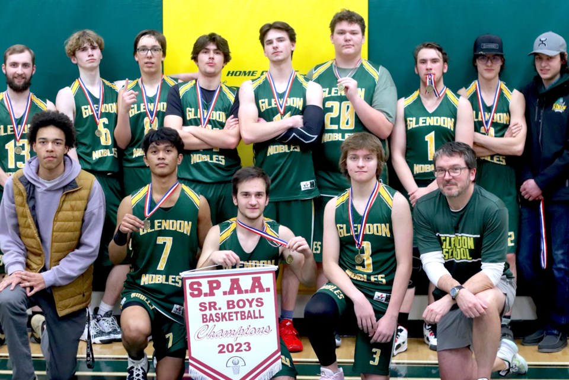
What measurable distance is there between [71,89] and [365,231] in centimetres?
282

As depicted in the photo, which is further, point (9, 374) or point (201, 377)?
point (9, 374)

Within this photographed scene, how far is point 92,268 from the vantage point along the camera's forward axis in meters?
4.93

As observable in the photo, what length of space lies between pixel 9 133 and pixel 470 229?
11.9 feet

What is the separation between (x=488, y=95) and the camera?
5.66 meters

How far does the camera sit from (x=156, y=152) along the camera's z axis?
4648 mm

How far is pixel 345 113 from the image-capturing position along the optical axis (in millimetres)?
5441

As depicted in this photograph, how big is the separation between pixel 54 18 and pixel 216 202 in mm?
2259

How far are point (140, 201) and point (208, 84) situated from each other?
129 cm

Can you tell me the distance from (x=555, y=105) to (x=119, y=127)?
11.0ft

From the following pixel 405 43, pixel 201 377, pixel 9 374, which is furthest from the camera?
pixel 405 43

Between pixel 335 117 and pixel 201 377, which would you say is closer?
pixel 201 377

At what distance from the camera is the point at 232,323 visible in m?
4.19

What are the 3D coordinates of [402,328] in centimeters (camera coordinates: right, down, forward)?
(88, 104, 547)

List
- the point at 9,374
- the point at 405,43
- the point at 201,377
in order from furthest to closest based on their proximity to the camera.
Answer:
the point at 405,43 > the point at 9,374 > the point at 201,377

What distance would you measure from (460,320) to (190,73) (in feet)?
10.1

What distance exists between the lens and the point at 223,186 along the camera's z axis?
5.54m

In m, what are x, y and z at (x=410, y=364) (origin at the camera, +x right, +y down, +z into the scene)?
(0.89, 1.23, 5.16)

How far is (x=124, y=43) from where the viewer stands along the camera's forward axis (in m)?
6.19

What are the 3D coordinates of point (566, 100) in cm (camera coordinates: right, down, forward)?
(212, -68, 548)

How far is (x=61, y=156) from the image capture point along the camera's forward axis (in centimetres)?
474

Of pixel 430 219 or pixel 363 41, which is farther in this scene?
pixel 363 41

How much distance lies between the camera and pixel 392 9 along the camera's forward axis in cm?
600
